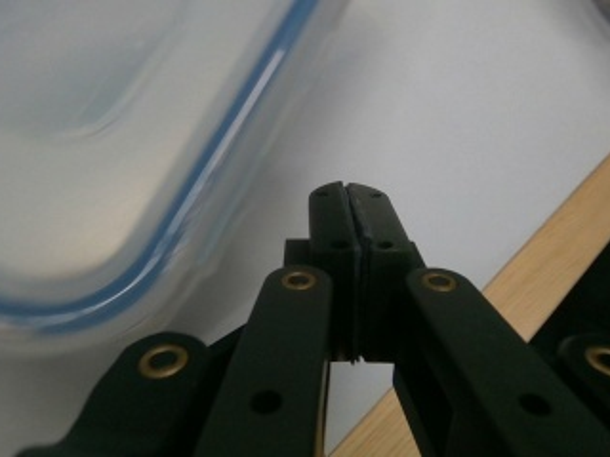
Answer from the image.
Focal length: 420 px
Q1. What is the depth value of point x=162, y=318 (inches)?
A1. Approx. 5.0 in.

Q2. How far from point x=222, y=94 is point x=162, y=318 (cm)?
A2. Approx. 8.3 cm.

